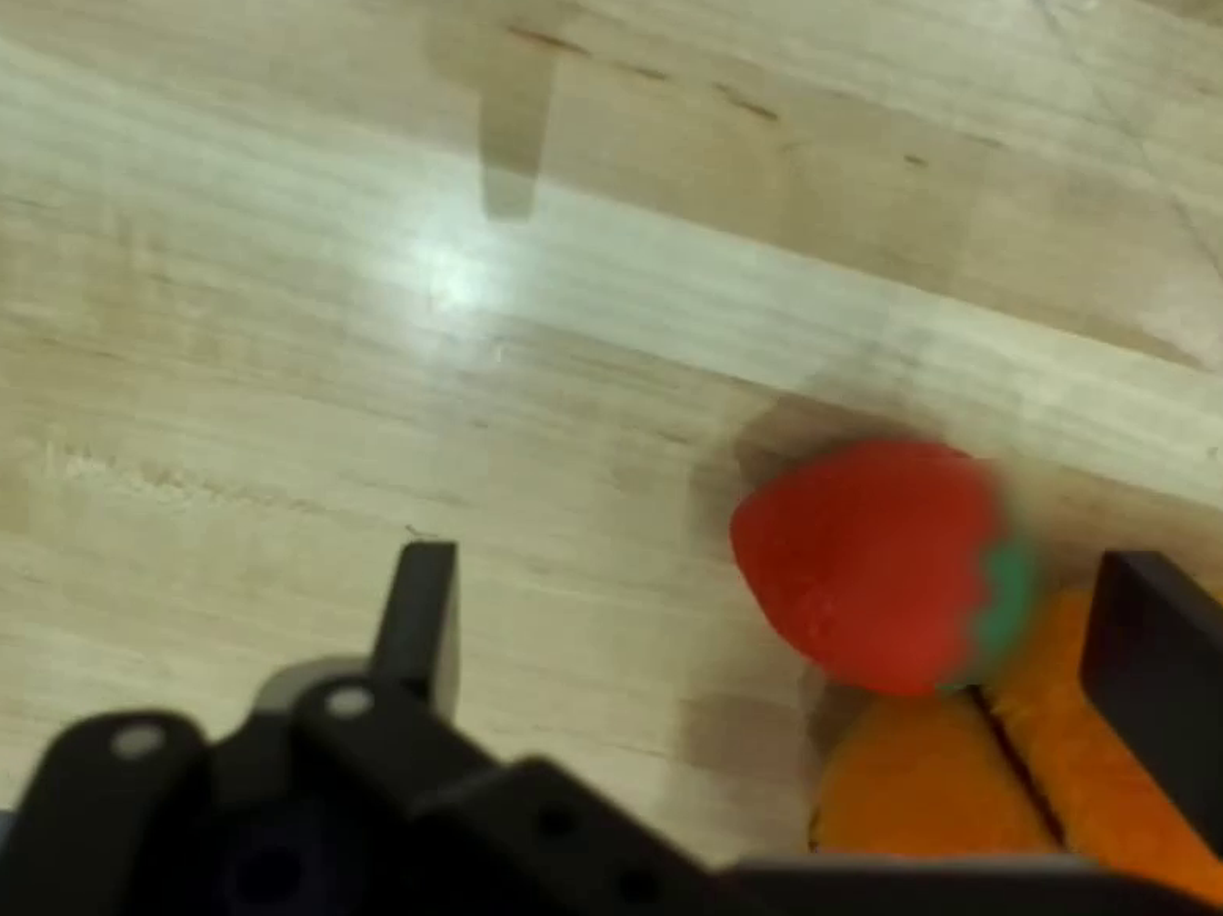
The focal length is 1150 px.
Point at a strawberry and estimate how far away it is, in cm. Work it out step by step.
Location: (871, 567)
Edge pixels: (828, 448), (956, 688)
Apparent size = √((956 - 828)² + (688 - 448)²) = 272 px
True size ≈ 4.8 cm
Distance from the camera = focal length · true size / apparent size = 1150 · 4.8 / 272 = 20.3 cm
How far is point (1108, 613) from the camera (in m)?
0.15
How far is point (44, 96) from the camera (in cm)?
18.4
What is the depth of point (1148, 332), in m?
0.21
